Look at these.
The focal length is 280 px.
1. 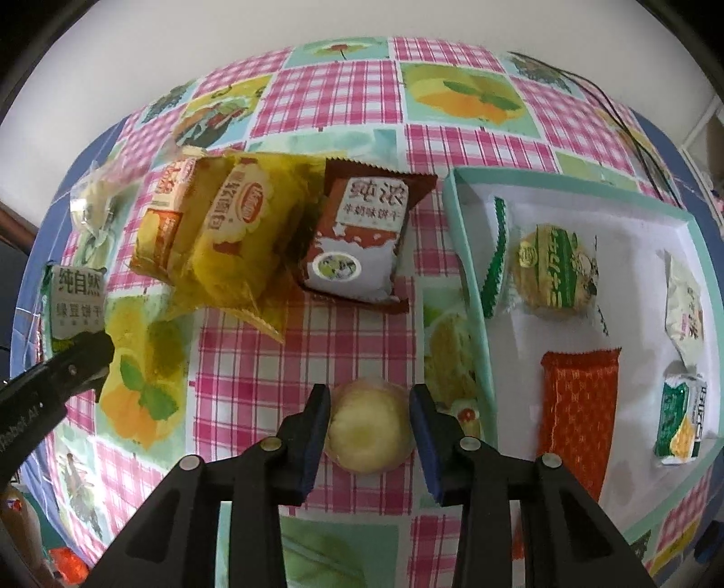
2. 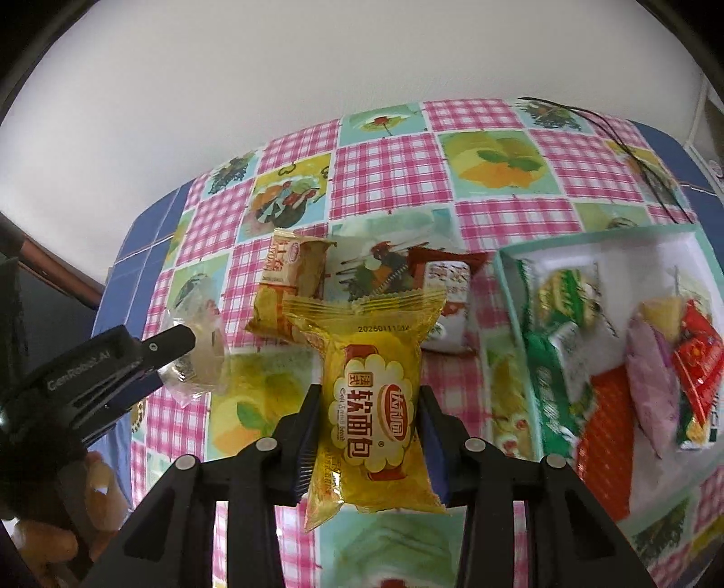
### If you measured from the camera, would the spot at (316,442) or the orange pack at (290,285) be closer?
The spot at (316,442) is in front.

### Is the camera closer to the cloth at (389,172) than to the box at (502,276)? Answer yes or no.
No

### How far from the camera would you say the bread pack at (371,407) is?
Looks like 9.2 cm.

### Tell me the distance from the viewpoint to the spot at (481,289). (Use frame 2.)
Looks like 20.1 cm.

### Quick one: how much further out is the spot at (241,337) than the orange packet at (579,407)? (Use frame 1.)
Roughly 3.6 cm farther from the camera.

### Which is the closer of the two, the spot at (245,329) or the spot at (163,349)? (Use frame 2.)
The spot at (163,349), I think.

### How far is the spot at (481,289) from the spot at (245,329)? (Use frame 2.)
~21.2 cm

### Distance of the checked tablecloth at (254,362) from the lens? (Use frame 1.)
Roughly 13.7 cm.

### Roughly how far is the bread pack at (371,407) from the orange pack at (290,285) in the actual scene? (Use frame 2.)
Roughly 14.2 cm in a straight line.

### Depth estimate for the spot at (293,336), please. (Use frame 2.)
Maybe 20.8 cm.

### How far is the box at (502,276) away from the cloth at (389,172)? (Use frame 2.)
Just about 17.3 cm.

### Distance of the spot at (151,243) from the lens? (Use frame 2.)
I'd say 39.2 cm.

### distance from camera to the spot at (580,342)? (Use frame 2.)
The depth is 13.0 cm.

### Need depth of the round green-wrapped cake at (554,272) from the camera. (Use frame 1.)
Approximately 11.4 cm.

